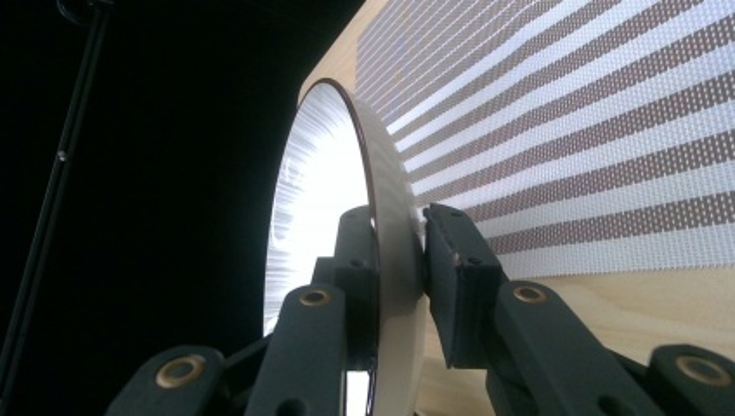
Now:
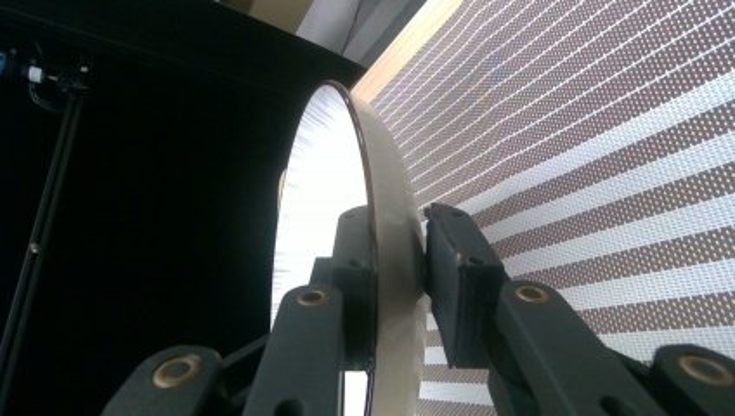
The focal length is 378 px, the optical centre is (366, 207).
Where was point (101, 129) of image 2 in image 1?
[126, 47]
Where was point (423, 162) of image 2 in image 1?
[443, 35]
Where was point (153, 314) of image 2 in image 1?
[171, 231]
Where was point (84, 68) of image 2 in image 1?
out of view
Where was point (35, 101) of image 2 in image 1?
[62, 13]
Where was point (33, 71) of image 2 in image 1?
out of view
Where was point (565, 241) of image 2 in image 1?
[572, 73]
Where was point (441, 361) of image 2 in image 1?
hidden
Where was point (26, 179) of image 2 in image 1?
[55, 89]
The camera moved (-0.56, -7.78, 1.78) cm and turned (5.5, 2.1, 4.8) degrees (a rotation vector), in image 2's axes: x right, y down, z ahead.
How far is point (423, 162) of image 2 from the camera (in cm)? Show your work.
Match in image 1: (443, 35)
Lens distortion: small
With the camera's turn undone = (443, 35) rotated by (-5.5, -2.1, -4.8) degrees = (414, 73)
Parallax in y = 73 - 162 = -89 px
Pixels from centre = 73 - 207 = -134 px
Depth = (focal length × move down - pixels from centre × move ahead) / parallax = (378 × (-7.78) - (-134) × 1.78) / (-89) = (-2940.84 - (-238.52)) / (-89) = -2702.32 / (-89) = 30.4 cm
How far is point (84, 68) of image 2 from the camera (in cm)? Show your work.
Match in image 1: out of view, so can't triangulate
Depth ≈ 114.1 cm
